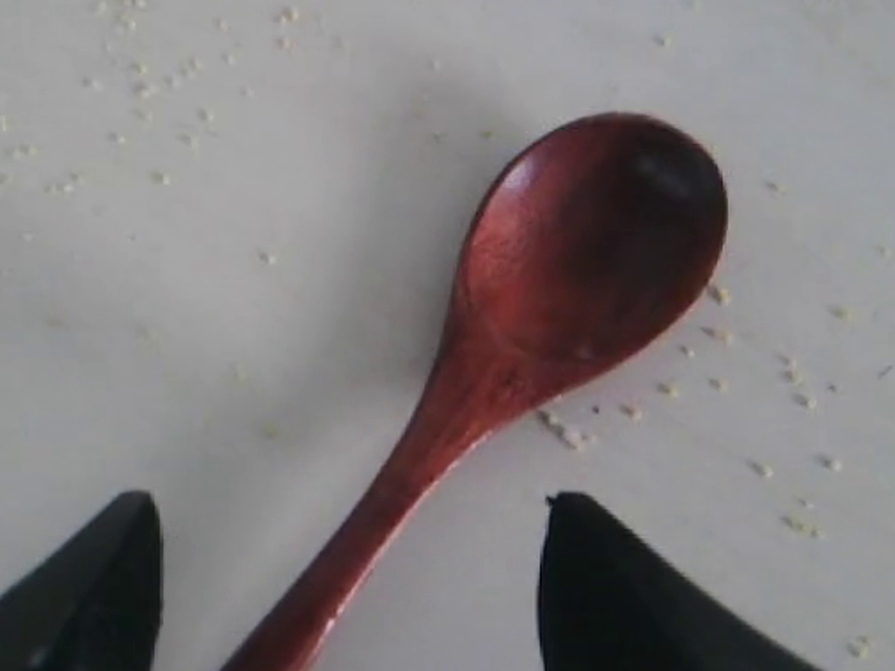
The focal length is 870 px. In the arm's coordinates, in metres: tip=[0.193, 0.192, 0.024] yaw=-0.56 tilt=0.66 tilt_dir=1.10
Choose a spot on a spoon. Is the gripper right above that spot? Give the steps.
Spoon: pixel (597, 235)
Spot straight below the gripper: (362, 560)
Offset right in the picture ≈ 0.042 m
Offset up in the picture ≈ 0.057 m
Picture right, in the arm's axes = (cos(yaw), sin(yaw)) = (cos(-0.56), sin(-0.56)) = (0.847, -0.531)
Picture up, in the arm's axes = (-sin(yaw), cos(yaw)) = (0.531, 0.847)
Move = offset right · picture right + offset up · picture up = 0.042 · (0.847, -0.531) + 0.057 · (0.531, 0.847) = (0.066, 0.026) m
Goal = tip + move = (0.193, 0.192) + (0.066, 0.026) = (0.259, 0.218) m
Distance to move = √(0.066² + 0.026²) = 0.071 m
Lined up (within 0.02 m)? 0.071 ≥ 0.02, so no
